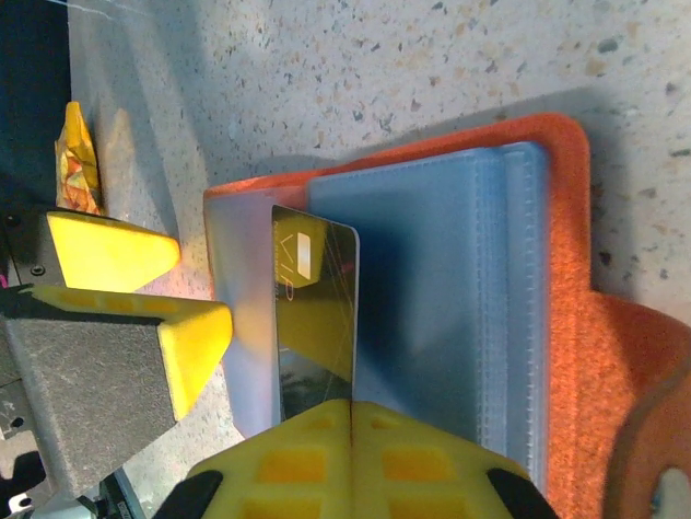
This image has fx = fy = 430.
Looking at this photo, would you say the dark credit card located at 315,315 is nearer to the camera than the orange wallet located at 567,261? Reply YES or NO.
NO.
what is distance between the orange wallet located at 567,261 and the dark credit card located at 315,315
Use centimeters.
6.0 centimeters.
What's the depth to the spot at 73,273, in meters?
0.213 meters.
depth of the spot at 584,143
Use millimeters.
71 millimeters.
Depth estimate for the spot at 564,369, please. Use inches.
3.0 inches.
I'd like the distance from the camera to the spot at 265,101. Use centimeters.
15.9 centimeters.
